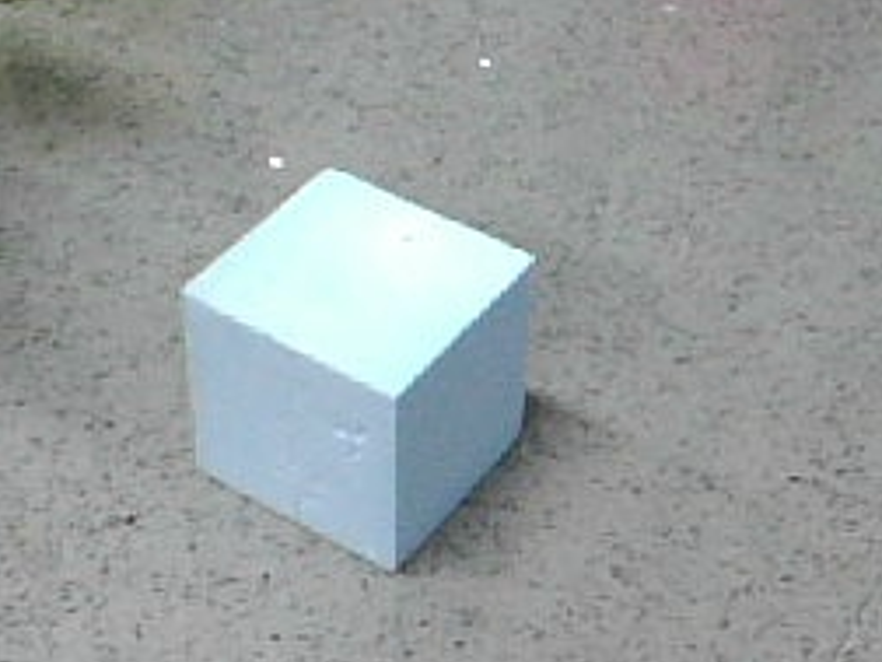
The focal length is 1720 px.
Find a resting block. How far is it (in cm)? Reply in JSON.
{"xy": [365, 320], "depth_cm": 38.6}
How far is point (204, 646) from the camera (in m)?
0.398
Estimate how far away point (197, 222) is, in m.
0.497
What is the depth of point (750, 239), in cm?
50.8
